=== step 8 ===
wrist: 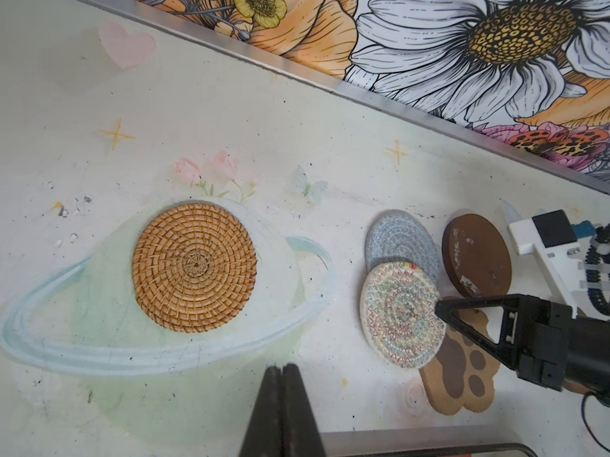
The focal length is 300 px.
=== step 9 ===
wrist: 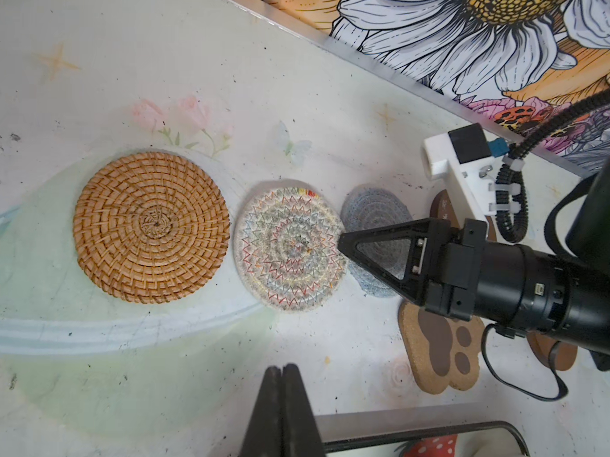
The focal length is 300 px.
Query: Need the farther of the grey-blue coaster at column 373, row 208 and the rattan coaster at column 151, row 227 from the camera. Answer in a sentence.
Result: The grey-blue coaster is further.
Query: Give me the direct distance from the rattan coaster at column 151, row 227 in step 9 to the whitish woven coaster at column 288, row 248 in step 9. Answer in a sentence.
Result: It comes to 11.1 centimeters.
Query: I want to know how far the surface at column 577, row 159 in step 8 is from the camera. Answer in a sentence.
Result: The depth is 58.8 centimeters.
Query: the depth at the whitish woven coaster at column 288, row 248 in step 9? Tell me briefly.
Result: Close to 26.4 centimeters.
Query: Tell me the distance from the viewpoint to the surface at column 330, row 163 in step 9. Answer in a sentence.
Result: I'd say 31.4 centimeters.
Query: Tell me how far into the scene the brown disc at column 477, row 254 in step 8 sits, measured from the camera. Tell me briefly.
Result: 40.9 centimeters.
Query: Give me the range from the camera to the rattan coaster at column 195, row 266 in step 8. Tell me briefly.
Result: Depth: 26.3 centimeters.
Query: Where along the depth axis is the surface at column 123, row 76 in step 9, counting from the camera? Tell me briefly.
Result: About 22.7 centimeters from the camera.
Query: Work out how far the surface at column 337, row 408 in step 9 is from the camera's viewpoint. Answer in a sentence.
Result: It's 26.7 centimeters away.
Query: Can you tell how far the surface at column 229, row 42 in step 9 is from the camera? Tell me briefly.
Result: About 28.1 centimeters from the camera.
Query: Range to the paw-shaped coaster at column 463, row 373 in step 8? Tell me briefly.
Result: Close to 36.2 centimeters.
